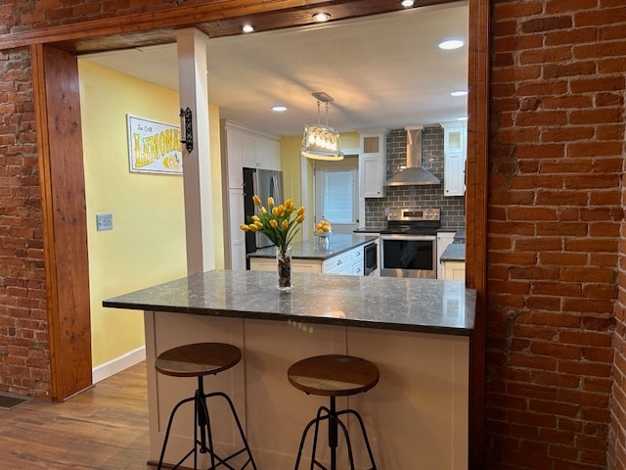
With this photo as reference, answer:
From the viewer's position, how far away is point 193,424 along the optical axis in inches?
86.9

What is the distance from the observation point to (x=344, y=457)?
1.99 m

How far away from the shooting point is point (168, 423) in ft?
6.72

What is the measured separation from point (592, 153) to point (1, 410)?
12.0 ft

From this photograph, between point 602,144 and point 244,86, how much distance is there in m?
2.90

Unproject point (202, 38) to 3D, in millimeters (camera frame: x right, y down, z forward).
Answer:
(-632, -1126, 2541)

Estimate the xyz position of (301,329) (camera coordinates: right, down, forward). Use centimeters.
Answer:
(-5, 43, 201)

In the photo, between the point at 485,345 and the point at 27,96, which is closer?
the point at 485,345

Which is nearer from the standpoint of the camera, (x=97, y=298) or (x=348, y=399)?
(x=348, y=399)

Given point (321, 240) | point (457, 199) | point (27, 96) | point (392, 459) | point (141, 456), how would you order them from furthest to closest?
point (457, 199) → point (321, 240) → point (27, 96) → point (141, 456) → point (392, 459)

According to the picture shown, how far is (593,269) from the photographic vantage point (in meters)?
1.94

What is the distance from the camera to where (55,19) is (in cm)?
273

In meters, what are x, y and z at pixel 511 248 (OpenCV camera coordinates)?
(0.92, 0.06, 2.05)

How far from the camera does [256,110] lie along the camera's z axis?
500cm

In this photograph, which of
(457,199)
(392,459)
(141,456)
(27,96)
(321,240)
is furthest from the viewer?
(457,199)

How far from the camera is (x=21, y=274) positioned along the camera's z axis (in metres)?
2.99

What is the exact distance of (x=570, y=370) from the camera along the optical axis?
6.56 feet

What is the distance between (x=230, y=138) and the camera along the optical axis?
565cm

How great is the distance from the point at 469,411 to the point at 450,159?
476 cm

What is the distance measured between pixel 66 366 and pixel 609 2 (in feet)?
12.0

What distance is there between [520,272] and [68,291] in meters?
2.80

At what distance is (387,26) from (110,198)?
7.78 ft

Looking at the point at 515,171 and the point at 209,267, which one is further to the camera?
the point at 209,267
